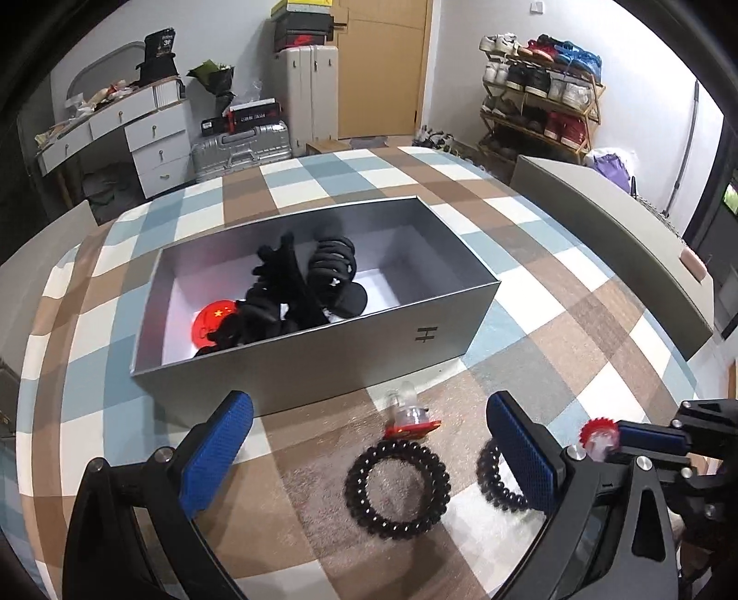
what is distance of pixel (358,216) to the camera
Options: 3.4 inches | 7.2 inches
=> 7.2 inches
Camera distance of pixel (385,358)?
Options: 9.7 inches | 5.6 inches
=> 5.6 inches
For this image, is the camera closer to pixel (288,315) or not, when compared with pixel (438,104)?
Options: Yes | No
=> Yes
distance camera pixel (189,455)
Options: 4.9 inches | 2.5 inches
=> 2.5 inches
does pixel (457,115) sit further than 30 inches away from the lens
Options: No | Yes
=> Yes
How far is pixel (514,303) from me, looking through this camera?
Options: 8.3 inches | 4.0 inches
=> 8.3 inches
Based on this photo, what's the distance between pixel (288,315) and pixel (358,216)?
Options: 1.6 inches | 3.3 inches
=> 3.3 inches
